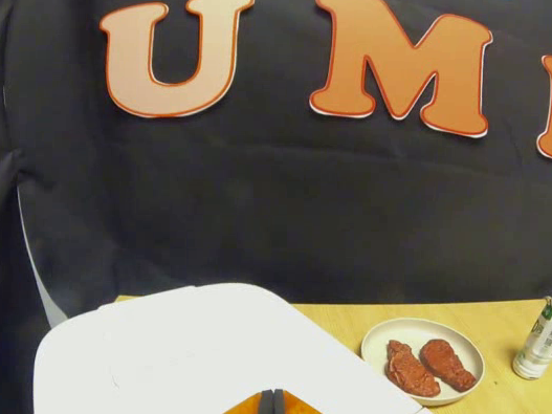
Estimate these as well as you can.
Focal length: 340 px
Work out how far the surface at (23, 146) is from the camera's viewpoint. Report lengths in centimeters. 64.6 cm
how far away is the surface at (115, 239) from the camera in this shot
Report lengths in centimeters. 73.5 cm
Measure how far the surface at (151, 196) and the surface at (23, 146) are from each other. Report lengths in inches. 15.3 in
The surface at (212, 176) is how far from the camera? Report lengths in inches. 25.7 in
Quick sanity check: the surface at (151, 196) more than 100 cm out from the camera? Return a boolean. false
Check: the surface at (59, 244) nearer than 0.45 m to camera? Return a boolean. false
